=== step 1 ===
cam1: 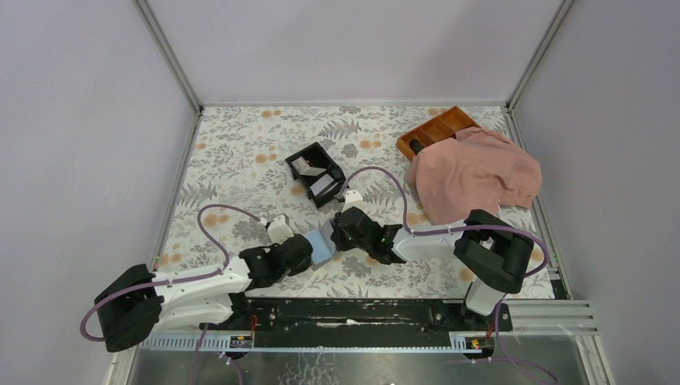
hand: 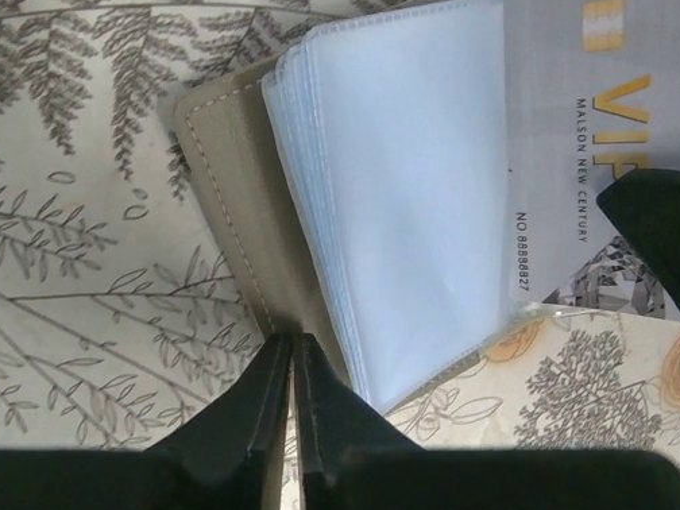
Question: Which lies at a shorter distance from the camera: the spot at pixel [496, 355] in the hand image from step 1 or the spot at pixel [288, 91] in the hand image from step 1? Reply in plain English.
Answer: In the comparison between the spot at pixel [496, 355] in the hand image from step 1 and the spot at pixel [288, 91] in the hand image from step 1, the closer to the camera is the spot at pixel [288, 91] in the hand image from step 1.

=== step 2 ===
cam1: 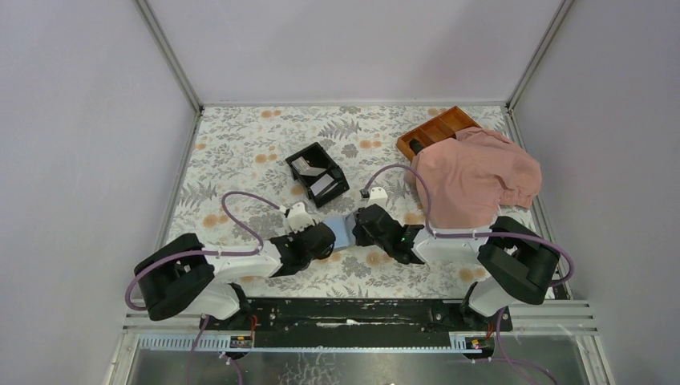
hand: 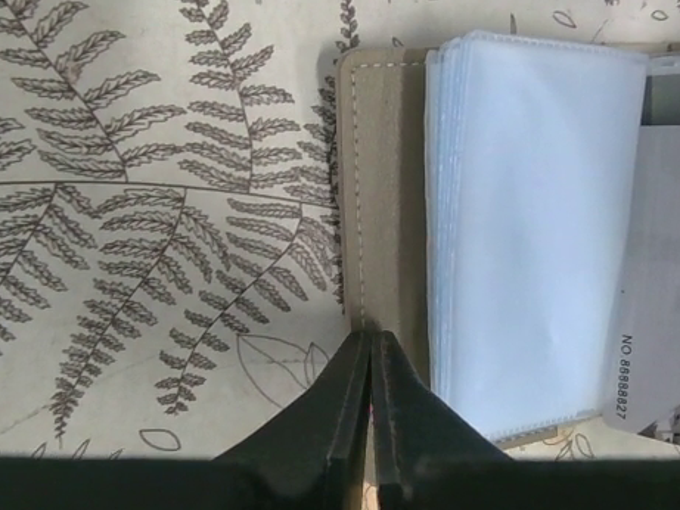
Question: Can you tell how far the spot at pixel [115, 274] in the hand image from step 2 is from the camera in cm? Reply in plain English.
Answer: The camera sees the spot at pixel [115, 274] in the hand image from step 2 at a depth of 13.2 centimetres.

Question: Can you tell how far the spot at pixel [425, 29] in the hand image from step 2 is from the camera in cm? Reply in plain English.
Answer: The z-distance from the camera to the spot at pixel [425, 29] in the hand image from step 2 is 14.7 centimetres.

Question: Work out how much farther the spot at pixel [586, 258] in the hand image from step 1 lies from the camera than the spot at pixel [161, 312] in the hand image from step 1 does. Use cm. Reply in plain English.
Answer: The difference in camera distance, the spot at pixel [586, 258] in the hand image from step 1 minus the spot at pixel [161, 312] in the hand image from step 1, is 2.7 centimetres.

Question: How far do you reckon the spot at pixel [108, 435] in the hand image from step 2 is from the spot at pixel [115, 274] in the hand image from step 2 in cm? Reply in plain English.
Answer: As the crow flies, the spot at pixel [108, 435] in the hand image from step 2 to the spot at pixel [115, 274] in the hand image from step 2 is 3.4 centimetres.

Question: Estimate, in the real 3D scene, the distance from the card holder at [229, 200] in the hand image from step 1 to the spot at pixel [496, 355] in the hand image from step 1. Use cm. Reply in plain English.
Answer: The straight-line distance between the card holder at [229, 200] in the hand image from step 1 and the spot at pixel [496, 355] in the hand image from step 1 is 10.4 centimetres.

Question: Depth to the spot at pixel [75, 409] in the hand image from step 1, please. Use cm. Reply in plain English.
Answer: In camera coordinates, the spot at pixel [75, 409] in the hand image from step 1 has a depth of 13.1 centimetres.

